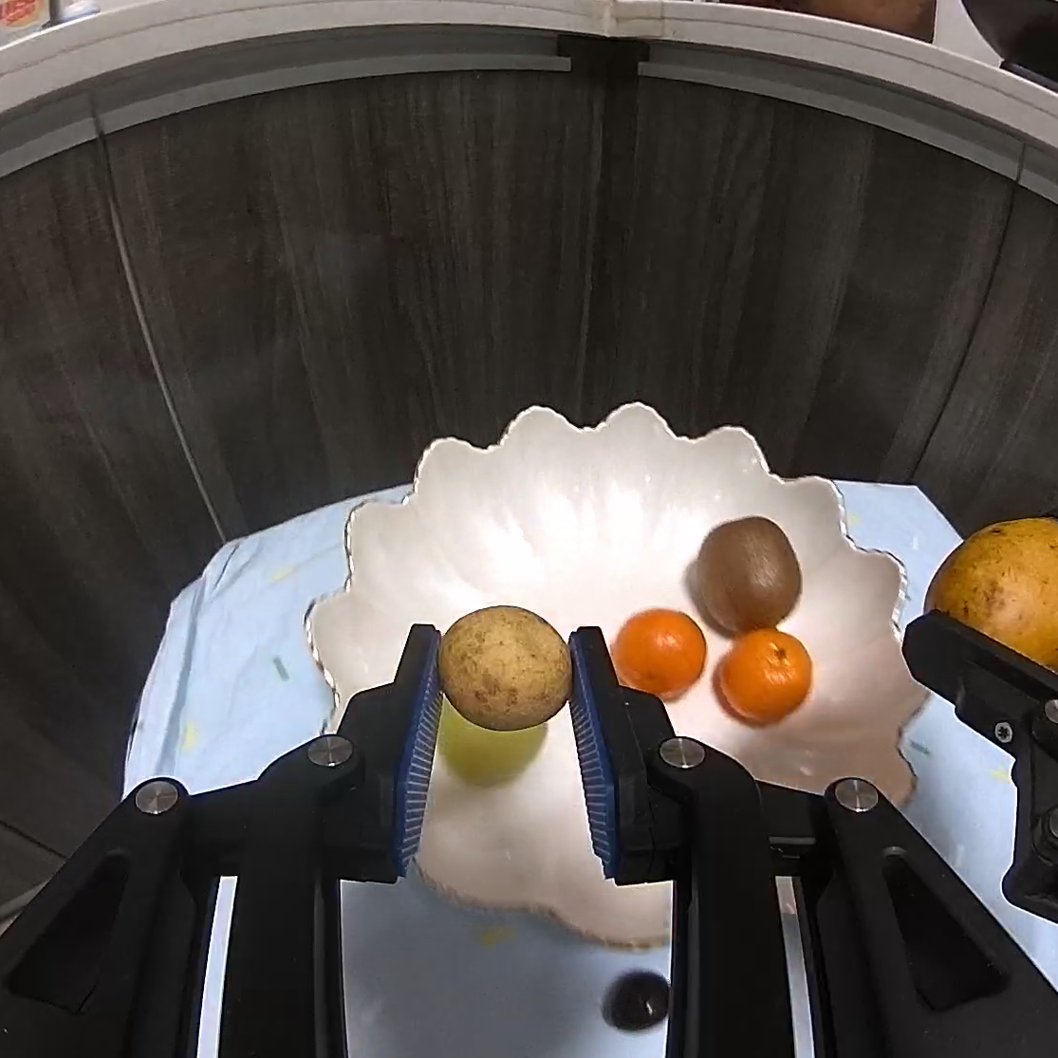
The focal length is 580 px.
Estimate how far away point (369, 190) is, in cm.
37.6
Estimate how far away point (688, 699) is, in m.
0.270
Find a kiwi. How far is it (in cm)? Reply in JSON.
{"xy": [746, 576], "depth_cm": 27.3}
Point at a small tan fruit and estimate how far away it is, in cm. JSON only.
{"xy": [503, 665], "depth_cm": 10.4}
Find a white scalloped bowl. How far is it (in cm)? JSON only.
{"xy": [571, 524], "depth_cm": 34.0}
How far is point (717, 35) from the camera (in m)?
0.335
